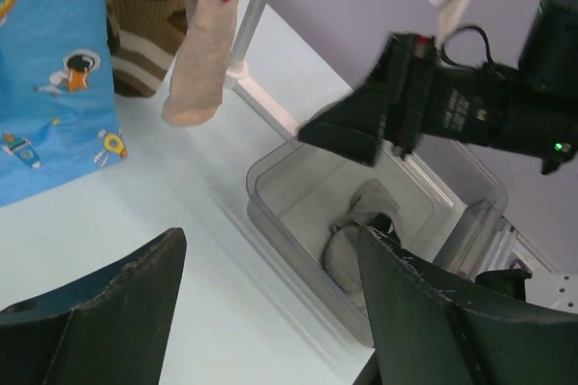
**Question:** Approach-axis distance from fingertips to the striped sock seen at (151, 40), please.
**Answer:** Around 34.3 cm to go.

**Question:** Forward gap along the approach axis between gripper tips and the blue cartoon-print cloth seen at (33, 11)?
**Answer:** 24.9 cm from the fingertips.

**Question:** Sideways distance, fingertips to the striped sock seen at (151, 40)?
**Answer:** 14.3 cm to the left or so.

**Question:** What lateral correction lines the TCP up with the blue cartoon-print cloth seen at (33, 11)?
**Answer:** Maybe 20.7 cm to the left.

